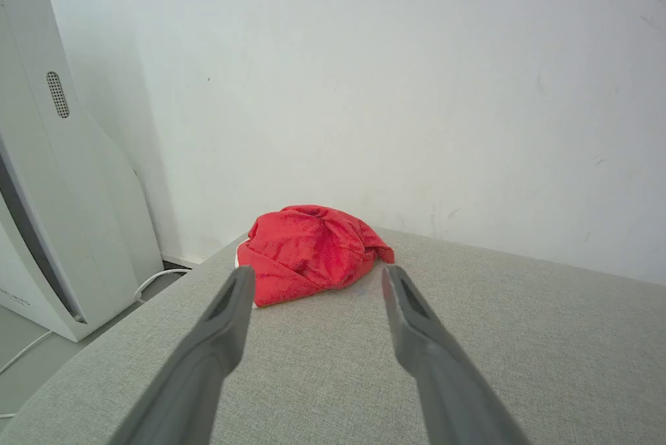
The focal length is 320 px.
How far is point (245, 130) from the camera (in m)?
0.741
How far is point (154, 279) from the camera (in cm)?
104.1
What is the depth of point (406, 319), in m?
0.082
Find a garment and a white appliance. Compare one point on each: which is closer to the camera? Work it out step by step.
Garment: pixel (308, 252), depth ~ 34.5 cm
White appliance: pixel (10, 198), depth ~ 61.1 cm
Compare the depths: 34.5 < 61.1
Answer: garment
